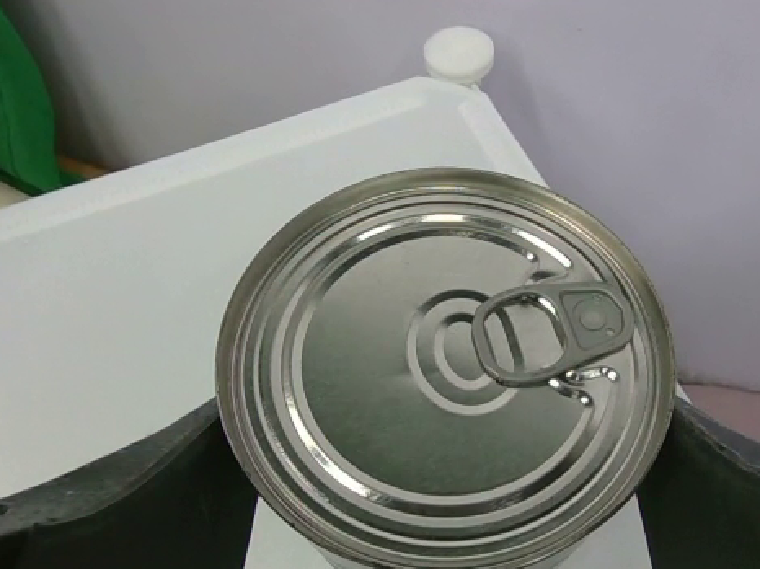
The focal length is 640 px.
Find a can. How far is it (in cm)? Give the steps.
Pixel: (446, 372)
Endpoints: (292, 222), (596, 527)
Size in pixels = sqrt((596 - 292)^2 + (527 - 222)^2) = 431 px
Real size: about 7.8 cm
Depth = focal length * real size / size in pixels = 640 * 7.8 / 431 = 11.6 cm
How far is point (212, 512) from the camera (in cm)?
11.2
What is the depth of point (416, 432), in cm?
11.2
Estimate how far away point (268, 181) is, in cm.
28.8
